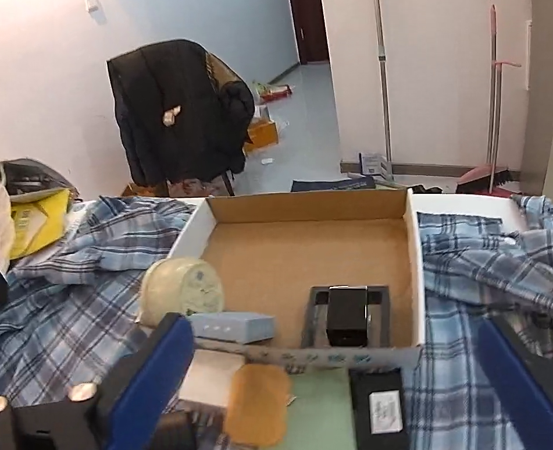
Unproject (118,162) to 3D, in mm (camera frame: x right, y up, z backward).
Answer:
(-985, 373, -2031)

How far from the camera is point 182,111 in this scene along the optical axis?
1.448m

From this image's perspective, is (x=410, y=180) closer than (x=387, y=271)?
No

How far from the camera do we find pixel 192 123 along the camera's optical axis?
1462 millimetres

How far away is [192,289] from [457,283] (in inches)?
9.16

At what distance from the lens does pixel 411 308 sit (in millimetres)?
290

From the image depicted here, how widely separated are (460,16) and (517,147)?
0.689 meters

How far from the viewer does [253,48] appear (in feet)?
10.747

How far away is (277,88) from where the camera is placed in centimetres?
336.2

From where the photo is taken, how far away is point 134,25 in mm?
1925

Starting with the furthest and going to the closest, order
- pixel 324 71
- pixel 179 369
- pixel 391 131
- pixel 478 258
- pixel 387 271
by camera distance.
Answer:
pixel 324 71, pixel 391 131, pixel 387 271, pixel 478 258, pixel 179 369

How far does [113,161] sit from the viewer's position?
6.571 ft

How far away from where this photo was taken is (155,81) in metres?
1.411

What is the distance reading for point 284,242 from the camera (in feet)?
1.293

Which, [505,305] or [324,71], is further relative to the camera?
[324,71]

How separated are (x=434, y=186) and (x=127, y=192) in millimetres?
1663

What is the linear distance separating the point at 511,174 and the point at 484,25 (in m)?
0.753

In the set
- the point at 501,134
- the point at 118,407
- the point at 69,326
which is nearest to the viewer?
the point at 118,407

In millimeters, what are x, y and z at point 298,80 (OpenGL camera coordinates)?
(201, 1565, -3670)

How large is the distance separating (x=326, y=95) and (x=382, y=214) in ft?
9.715

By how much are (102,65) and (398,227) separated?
2.066 meters

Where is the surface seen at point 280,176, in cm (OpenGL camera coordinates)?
(2.1, 27.7, -205.5)

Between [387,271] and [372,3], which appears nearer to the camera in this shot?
[387,271]
